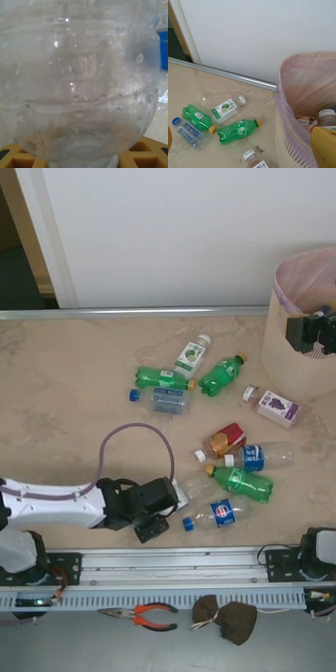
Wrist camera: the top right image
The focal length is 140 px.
**Does the TCP fall short of the white-capped bottle at x=327, y=118 after 100 millimetres along its heading? Return a boolean.**
True

**Is the white-capped bottle at x=327, y=118 found on the right side of the jaws from the camera's view? Return a boolean.**
True

